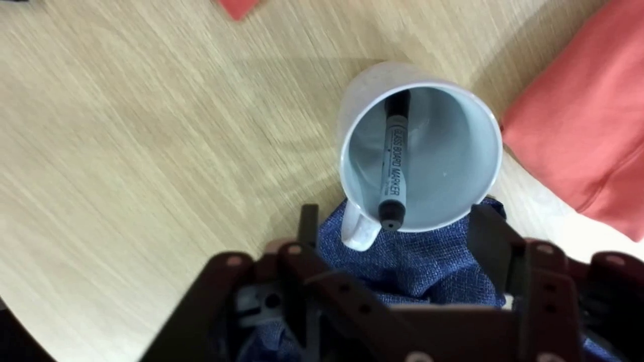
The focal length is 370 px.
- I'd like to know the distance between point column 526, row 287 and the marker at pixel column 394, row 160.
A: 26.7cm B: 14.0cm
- B: 14.0cm
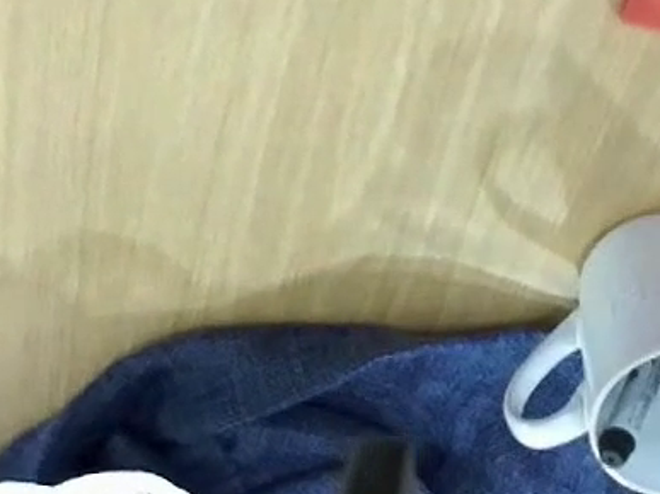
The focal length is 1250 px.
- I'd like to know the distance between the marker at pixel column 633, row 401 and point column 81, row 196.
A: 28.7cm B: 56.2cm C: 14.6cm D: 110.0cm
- A: 28.7cm
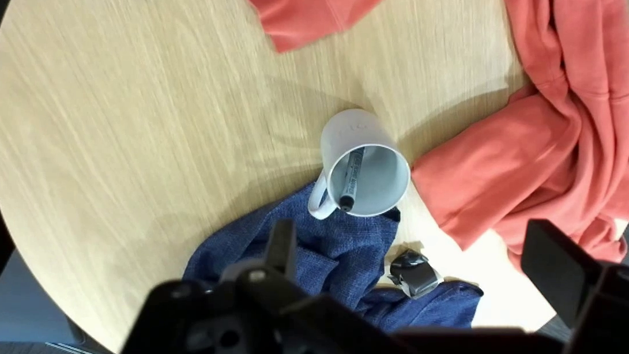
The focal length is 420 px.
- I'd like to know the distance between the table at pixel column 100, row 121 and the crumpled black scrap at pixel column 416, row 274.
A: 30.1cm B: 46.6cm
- B: 46.6cm
